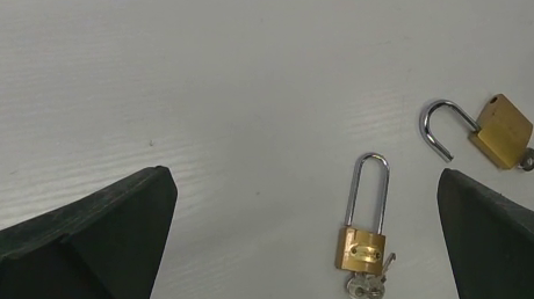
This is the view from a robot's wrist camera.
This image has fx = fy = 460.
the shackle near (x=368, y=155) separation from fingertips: 16.8 centimeters
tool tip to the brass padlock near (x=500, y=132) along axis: 13.4 centimeters
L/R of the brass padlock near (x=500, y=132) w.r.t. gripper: right
